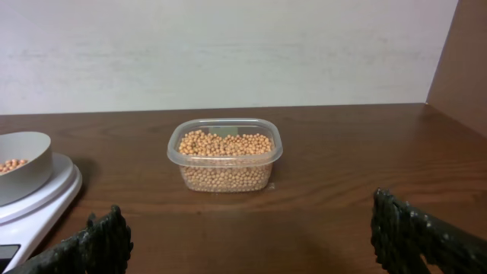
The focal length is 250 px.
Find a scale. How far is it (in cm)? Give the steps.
Pixel: (29, 215)
Endpoints: (16, 201), (51, 228)
Span in the image = sqrt((51 - 16)**2 + (228 - 201)**2) = 44 px
Actual span ~ 5.5 cm
Depth = focal length * actual span / span in the image = 250 * 5.5 / 44 = 31.2 cm
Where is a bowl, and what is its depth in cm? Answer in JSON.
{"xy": [26, 145], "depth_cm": 36.3}
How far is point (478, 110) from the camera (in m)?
0.52
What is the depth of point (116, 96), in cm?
61.1
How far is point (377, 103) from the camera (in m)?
0.65
